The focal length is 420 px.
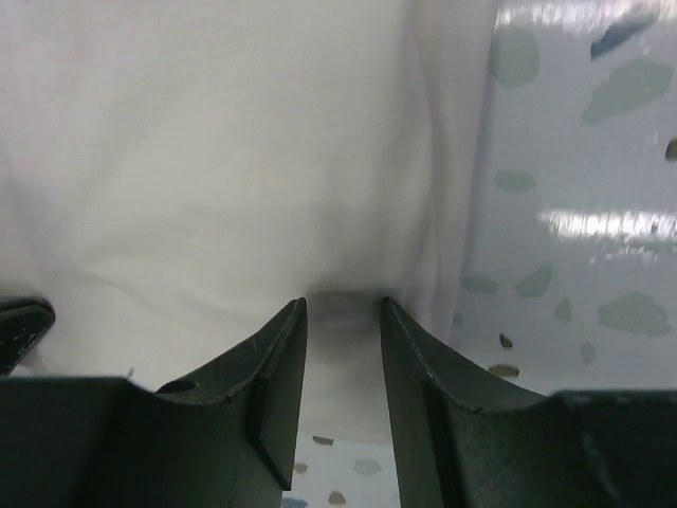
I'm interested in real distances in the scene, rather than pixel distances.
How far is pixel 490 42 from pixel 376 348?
0.11m

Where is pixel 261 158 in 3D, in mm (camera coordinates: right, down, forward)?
(-28, -34, 139)

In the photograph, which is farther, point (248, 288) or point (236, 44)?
point (248, 288)

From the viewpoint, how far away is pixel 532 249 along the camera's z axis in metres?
0.13

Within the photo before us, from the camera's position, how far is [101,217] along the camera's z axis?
0.17 m

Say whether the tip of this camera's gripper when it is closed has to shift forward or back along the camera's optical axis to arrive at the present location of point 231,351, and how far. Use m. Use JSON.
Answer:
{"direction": "back", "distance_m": 0.053}

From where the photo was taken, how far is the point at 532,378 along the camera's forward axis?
0.15 m

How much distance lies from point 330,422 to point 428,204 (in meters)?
0.11

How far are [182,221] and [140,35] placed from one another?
6.4 centimetres

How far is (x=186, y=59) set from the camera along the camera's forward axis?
0.13 meters

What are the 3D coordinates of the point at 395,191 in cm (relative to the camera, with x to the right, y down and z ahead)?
(1.5, -2.1, 12.9)

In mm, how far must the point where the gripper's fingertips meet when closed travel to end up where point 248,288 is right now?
40

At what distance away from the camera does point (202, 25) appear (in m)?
0.13

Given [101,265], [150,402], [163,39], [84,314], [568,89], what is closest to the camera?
[150,402]

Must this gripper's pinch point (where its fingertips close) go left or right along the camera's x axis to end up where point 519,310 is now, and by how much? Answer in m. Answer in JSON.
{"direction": "right", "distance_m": 0.059}

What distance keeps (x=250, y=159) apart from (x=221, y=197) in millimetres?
19

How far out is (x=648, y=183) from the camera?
113 millimetres

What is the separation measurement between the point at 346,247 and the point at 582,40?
0.286ft

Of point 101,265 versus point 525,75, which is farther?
point 101,265

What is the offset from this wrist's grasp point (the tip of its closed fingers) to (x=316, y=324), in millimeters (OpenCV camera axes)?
(-10, 6, 9)

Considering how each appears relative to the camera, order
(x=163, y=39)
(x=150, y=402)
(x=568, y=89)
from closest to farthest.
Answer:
(x=150, y=402) < (x=568, y=89) < (x=163, y=39)

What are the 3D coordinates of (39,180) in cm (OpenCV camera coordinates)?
(-13.2, -3.4, 17.7)

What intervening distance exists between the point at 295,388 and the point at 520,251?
81mm

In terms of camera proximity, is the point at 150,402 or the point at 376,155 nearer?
the point at 150,402

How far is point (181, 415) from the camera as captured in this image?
44mm

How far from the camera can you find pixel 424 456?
69 mm

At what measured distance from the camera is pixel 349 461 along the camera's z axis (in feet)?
0.63
